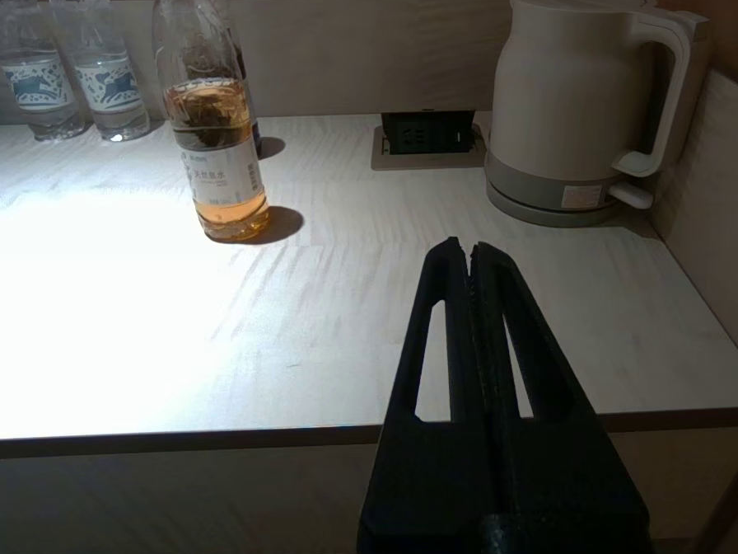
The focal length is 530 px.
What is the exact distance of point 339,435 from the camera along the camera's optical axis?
0.333 meters

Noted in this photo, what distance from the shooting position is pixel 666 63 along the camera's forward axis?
1.295 ft

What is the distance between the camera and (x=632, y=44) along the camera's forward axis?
1.281 ft

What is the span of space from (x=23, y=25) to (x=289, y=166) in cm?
34.9

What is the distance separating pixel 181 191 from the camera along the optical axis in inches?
23.46

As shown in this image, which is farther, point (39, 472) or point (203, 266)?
point (203, 266)

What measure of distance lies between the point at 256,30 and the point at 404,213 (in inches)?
13.55

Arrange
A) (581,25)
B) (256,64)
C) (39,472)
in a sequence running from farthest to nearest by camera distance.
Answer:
(256,64) → (581,25) → (39,472)

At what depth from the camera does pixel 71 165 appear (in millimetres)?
672

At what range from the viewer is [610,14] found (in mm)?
379

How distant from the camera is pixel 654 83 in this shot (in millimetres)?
426

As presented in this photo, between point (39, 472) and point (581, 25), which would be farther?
point (581, 25)

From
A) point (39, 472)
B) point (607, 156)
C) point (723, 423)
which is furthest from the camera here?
point (607, 156)

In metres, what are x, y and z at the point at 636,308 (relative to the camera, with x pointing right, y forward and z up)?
(0.206, 0.389, -0.024)

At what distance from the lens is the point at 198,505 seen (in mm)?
373

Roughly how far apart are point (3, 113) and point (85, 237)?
0.383m

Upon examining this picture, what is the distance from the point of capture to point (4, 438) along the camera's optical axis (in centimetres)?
34.5

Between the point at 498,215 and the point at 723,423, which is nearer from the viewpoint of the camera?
the point at 723,423

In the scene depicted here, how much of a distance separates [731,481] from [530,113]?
1.055 feet

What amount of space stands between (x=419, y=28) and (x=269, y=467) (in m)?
0.557

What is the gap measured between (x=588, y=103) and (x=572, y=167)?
0.056 m

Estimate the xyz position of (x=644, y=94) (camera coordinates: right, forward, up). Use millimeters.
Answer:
(227, 417, 151)

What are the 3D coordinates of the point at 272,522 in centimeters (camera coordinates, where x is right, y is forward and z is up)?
(-6.6, 38.1, -17.1)
